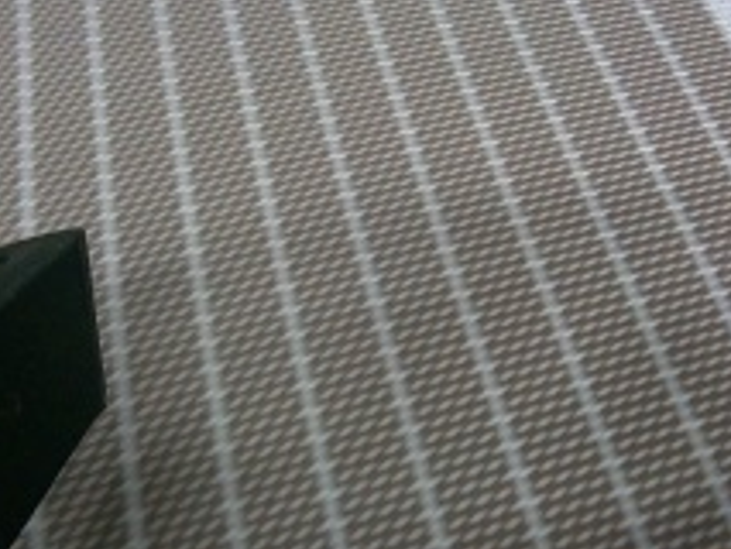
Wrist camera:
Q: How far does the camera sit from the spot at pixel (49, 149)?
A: That's 5.1 inches.
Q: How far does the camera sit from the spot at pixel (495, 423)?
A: That's 4.1 inches.
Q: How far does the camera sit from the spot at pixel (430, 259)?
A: That's 4.6 inches.
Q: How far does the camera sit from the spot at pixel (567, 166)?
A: That's 4.9 inches.
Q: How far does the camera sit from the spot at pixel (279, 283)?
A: That's 4.6 inches.
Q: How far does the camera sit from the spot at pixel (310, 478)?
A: That's 4.1 inches.
